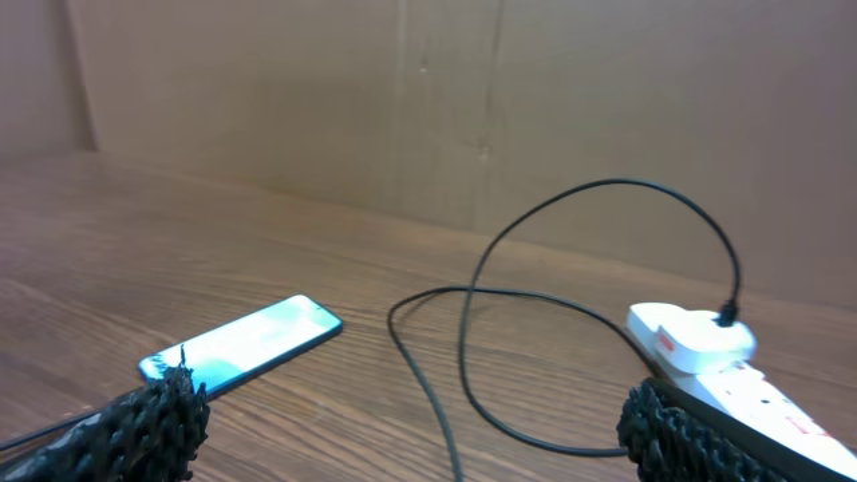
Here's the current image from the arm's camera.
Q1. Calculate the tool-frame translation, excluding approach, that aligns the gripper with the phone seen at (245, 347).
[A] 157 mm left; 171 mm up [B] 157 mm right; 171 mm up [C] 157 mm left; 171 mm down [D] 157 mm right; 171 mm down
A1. C

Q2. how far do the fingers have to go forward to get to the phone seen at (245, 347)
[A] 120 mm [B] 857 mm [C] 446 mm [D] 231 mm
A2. D

